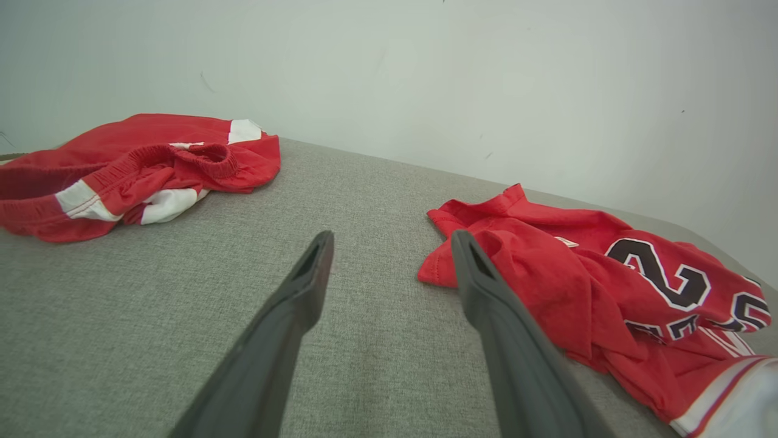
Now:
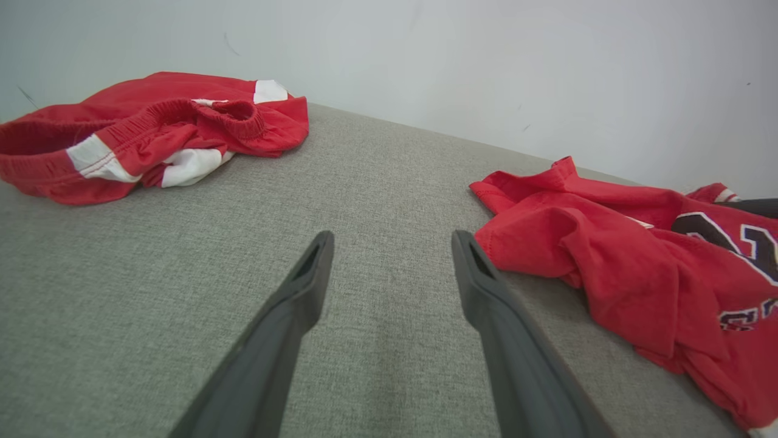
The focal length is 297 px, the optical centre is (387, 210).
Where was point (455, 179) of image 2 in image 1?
[415, 207]
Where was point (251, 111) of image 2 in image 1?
[225, 153]
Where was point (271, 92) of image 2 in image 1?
[246, 131]
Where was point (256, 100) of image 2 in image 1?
[231, 139]
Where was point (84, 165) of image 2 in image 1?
[71, 207]
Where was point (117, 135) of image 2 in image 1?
[102, 180]
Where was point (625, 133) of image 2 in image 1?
[577, 158]
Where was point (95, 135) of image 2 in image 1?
[81, 180]
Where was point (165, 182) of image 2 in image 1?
[144, 220]
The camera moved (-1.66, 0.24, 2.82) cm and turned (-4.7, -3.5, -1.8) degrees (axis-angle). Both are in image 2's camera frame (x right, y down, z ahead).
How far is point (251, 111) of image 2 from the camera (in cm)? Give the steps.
Match in image 1: (225, 153)
Lens distortion: small
Without the rotation = (225, 153) rotated by (4.7, 3.5, 1.8) degrees = (247, 125)
Shift in y = 125 - 111 = 14 px
Pixels from centre = 125 - 210 = -85 px
Depth = (focal length · move down - pixels from centre · move ahead) / shift = (297 · 0.24 - (-85) · 2.82) / 14 = (71.28 - (-239.7)) / 14 = 310.98 / 14 = 22.2 cm
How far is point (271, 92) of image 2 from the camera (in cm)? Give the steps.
Match in image 1: (246, 131)
Lens distortion: small
Without the rotation = (246, 131) rotated by (4.7, 3.5, 1.8) degrees = (267, 103)
Shift in y = 103 - 92 = 11 px
Pixels from centre = 103 - 210 = -107 px
Depth = (focal length · move down - pixels from centre · move ahead) / shift = (297 · 0.24 - (-107) · 2.82) / 11 = (71.28 - (-301.74)) / 11 = 373.02 / 11 = 33.9 cm
